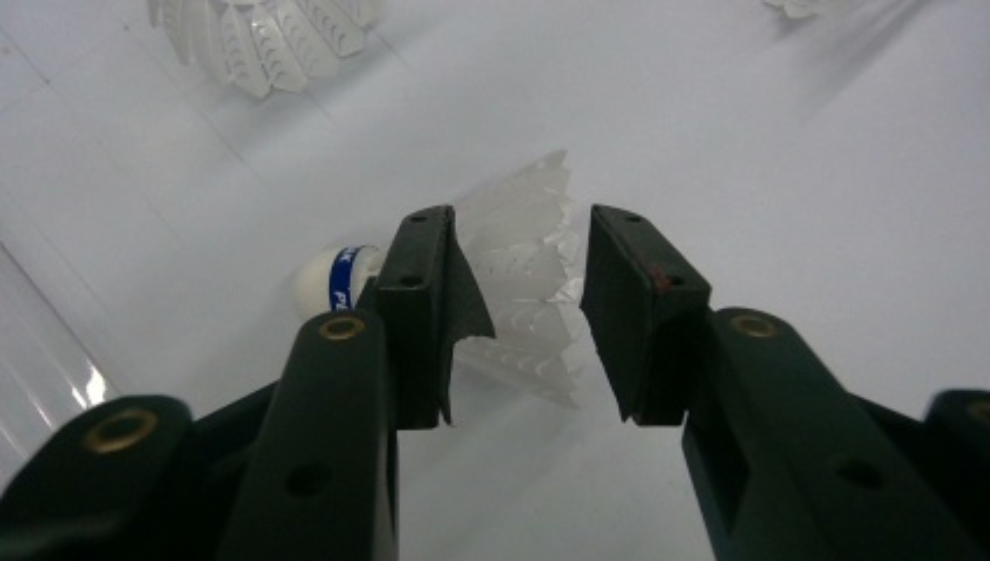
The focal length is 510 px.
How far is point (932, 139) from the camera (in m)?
0.171
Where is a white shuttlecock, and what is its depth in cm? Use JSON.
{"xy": [269, 43], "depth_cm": 16.5}
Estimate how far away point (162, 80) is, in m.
0.162
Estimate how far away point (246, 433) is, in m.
0.065
